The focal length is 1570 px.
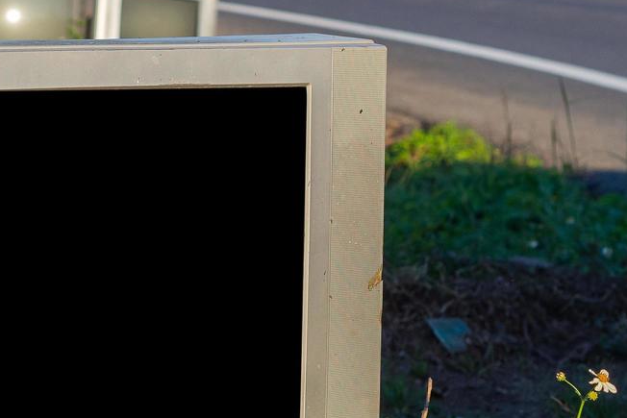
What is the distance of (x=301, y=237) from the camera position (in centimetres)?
277

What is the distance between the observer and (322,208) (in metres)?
2.77

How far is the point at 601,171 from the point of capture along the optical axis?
7.80 m

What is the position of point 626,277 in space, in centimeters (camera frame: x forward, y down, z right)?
(596, 25, 116)

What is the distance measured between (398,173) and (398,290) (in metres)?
1.94

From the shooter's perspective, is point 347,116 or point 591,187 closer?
point 347,116

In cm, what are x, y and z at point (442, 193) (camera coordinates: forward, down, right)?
(697, -7, 57)

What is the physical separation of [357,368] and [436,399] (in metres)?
2.16

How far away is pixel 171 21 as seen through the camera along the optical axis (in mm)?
7871

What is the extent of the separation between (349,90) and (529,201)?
13.6 ft

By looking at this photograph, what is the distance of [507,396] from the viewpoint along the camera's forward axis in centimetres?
505

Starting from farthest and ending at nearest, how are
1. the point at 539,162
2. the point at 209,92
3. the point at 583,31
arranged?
the point at 583,31, the point at 539,162, the point at 209,92

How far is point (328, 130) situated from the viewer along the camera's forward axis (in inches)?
109

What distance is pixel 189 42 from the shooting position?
2680 millimetres

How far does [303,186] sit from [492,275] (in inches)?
127

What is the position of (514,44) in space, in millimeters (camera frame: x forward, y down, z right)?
(12267, -1268, 1540)

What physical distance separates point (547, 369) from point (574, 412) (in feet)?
2.38

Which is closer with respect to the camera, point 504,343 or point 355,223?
point 355,223

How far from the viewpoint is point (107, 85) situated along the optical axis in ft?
8.47

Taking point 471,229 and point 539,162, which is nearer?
point 471,229

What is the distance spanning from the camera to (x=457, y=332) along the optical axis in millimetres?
5455

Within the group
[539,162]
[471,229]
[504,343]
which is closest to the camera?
[504,343]

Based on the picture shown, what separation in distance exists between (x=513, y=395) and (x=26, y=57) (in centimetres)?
291
